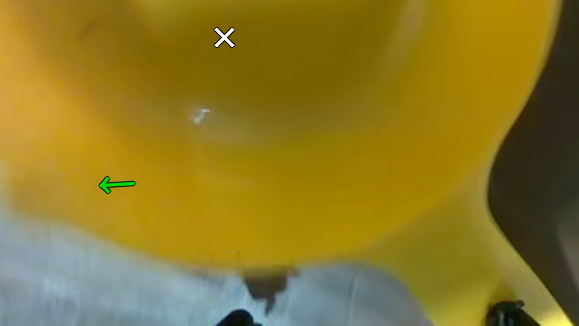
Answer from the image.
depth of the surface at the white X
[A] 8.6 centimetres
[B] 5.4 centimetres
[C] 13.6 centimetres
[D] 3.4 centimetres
A
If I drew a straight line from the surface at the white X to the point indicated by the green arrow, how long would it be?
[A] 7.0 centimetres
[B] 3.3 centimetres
B
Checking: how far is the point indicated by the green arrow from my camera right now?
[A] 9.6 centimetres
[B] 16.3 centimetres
A
